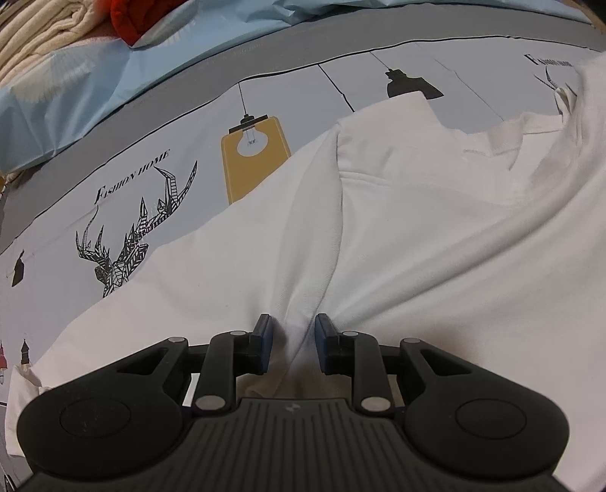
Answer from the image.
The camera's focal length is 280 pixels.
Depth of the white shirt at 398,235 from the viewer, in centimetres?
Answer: 15.3 centimetres.
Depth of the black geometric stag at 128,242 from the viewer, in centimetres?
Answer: 24.0 centimetres.
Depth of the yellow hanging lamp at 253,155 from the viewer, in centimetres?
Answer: 23.9 centimetres.
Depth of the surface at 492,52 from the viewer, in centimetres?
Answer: 23.3 centimetres.
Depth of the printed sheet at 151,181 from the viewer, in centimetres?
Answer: 26.5 centimetres.
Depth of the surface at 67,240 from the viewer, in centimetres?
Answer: 27.9 centimetres.
